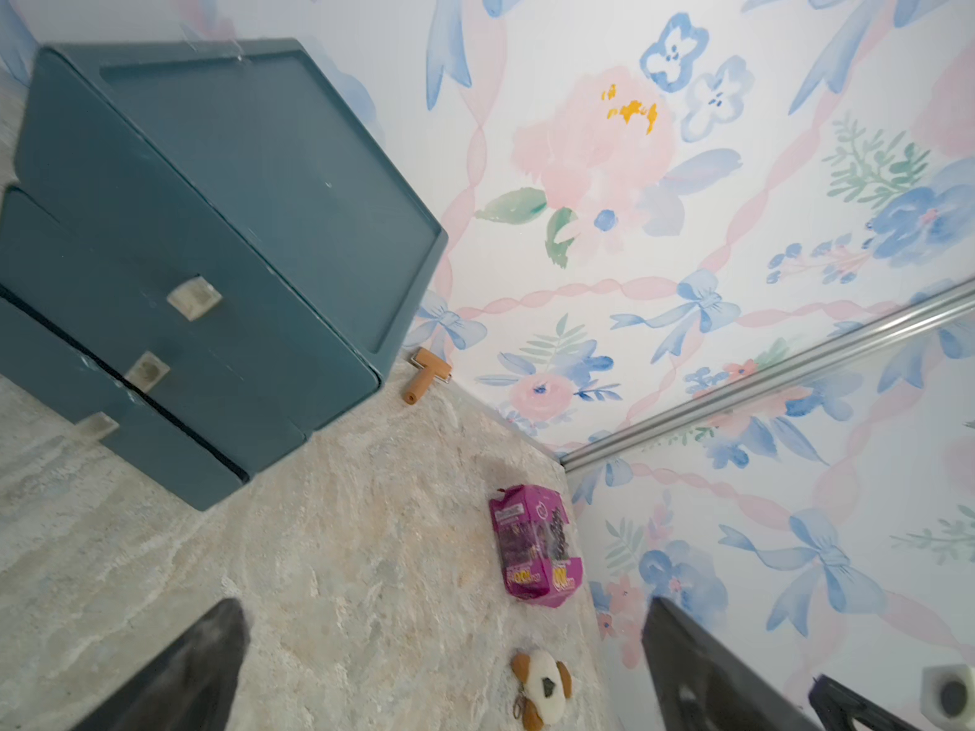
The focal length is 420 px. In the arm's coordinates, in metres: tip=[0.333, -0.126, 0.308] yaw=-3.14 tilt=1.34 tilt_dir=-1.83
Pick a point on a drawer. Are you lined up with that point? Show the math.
Drawer: at (7, 338)
Going straight down, the gripper lands at: (70, 722)
Error right in the picture ≈ -0.132 m
Error up in the picture ≈ 0.163 m
Picture right, in the arm's axes = (cos(yaw), sin(yaw)) = (cos(-3.14), sin(-3.14)) = (-1.000, -0.002)
Picture up, in the arm's axes = (-sin(yaw), cos(yaw)) = (0.002, -1.000)
Move = error right × picture right + error up × picture up = -0.132 × (-1.000, -0.002) + 0.163 × (0.002, -1.000) = (0.132, -0.163) m
Target = tip + move = (0.333, -0.126) + (0.132, -0.163) = (0.465, -0.289) m
Distance to move = √(0.132² + (-0.163)²) = 0.210 m
Lined up (within 0.02 m)? 0.210 ≥ 0.02, so no
